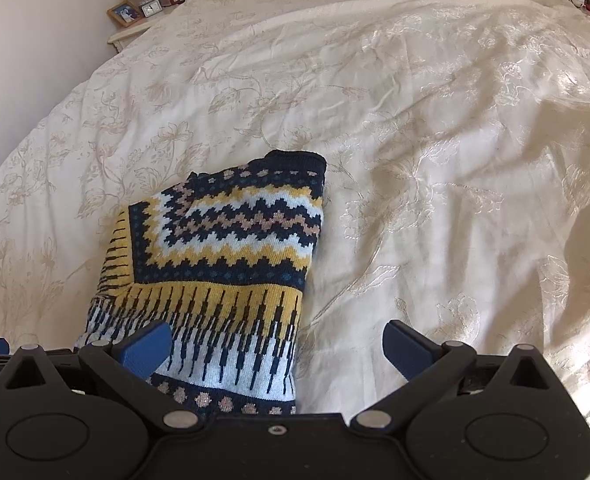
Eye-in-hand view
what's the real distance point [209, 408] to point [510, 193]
14.1 in.
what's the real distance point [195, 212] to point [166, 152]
6.6 in.
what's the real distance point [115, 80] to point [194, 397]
29.6 in.
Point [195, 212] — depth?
12.3 in.
